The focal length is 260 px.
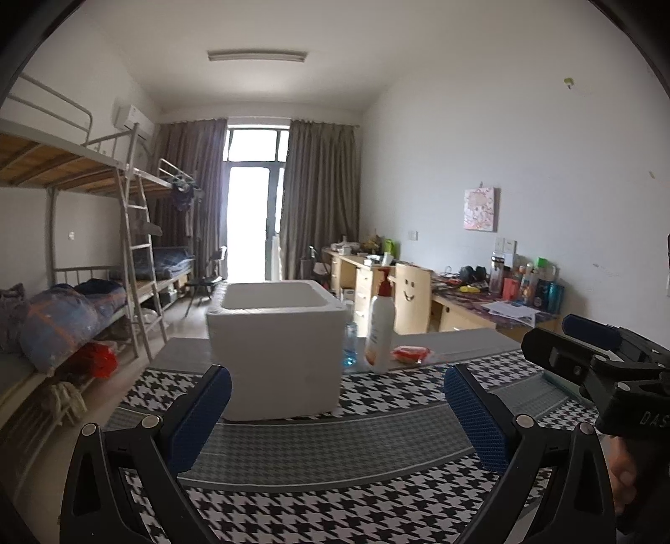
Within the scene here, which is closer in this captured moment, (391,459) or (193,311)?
(391,459)

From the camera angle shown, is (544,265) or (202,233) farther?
(202,233)

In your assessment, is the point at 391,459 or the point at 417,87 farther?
the point at 417,87

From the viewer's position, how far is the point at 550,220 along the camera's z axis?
3.207 feet

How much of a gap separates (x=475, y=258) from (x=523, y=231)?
453 mm

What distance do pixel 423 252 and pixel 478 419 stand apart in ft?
7.637

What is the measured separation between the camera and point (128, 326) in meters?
1.666

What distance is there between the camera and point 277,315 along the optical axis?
0.937 feet

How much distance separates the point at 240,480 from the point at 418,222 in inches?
95.24

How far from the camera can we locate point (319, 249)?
3843mm

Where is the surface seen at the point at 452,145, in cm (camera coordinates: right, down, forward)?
(93.1, -117.9, 169.3)

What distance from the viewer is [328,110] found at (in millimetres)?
3417

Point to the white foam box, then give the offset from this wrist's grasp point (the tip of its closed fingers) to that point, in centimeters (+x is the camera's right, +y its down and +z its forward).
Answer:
[276, 347], offset (-7.2, 3.2, 16.4)

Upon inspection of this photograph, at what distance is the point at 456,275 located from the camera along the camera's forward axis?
1.630 meters

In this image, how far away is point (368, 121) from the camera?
3.334 m

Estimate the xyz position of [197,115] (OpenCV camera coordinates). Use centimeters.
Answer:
(-218.4, -276.6, 289.8)

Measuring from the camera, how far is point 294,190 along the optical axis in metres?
3.583

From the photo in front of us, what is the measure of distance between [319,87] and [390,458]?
402.9 cm

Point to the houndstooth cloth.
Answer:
(335, 511)
